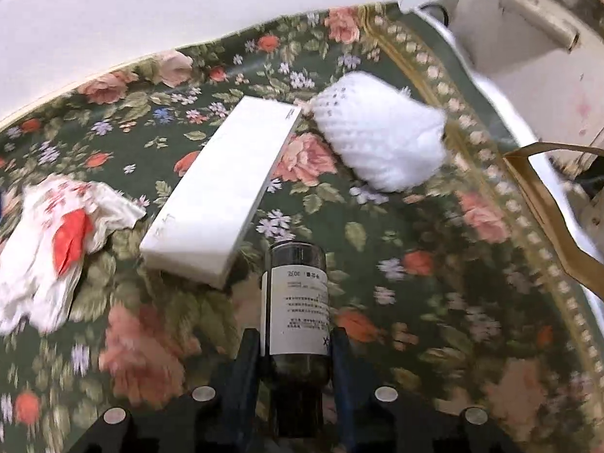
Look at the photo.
Question: Which is closer: the white label at (x=299, y=288), the long white box at (x=193, y=237)?
[a] the white label
[b] the long white box
Answer: a

Question: Guess the length of the white label at (x=299, y=288).
[a] 3 cm
[b] 2 cm
Answer: a

Question: How wide is the white label at (x=299, y=288) where the fingers would close on it?
[a] 2 cm
[b] 4 cm
[c] 15 cm
[d] 8 cm
Answer: a

